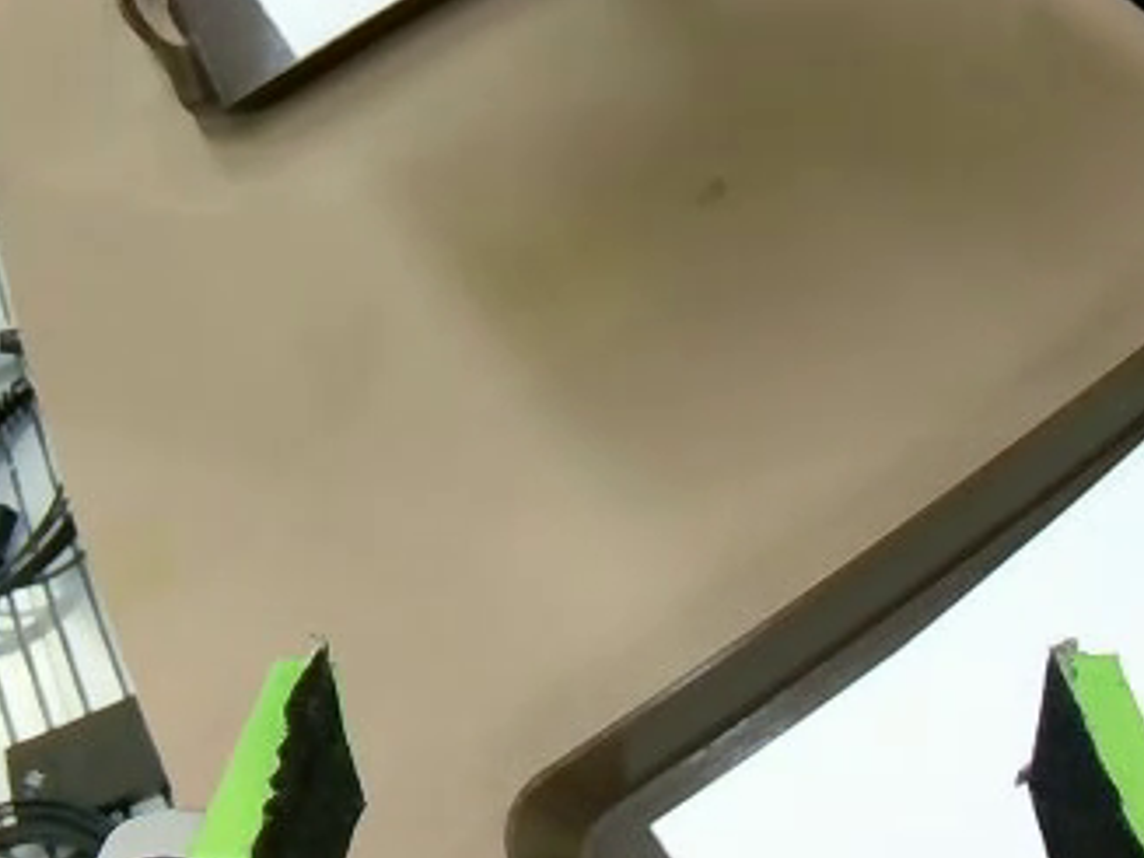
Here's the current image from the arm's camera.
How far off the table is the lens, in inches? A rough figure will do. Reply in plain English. The camera is 19 in above the table.
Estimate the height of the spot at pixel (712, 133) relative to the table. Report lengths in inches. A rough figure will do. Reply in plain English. Relative to the table, the height of the spot at pixel (712, 133) is 0 in.
